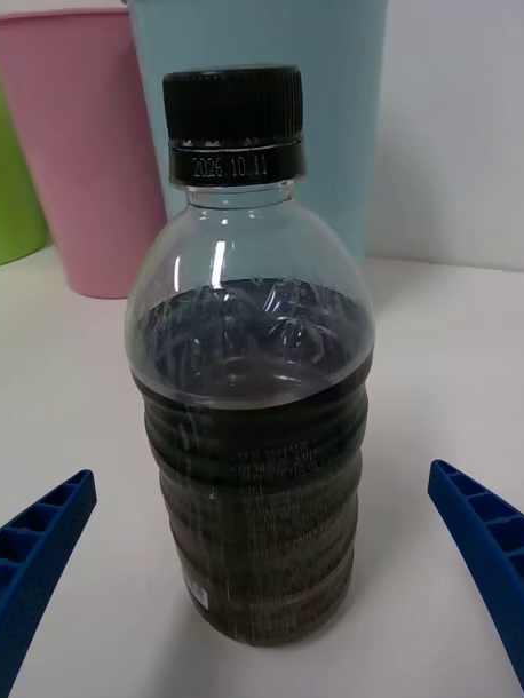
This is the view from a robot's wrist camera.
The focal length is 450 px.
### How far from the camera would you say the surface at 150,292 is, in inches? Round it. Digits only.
4

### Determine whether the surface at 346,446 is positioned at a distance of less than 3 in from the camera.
no

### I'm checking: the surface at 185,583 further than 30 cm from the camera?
no

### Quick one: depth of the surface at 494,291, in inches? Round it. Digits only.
16

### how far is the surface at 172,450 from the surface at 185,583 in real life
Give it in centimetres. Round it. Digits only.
8

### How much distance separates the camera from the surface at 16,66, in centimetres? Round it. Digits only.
33

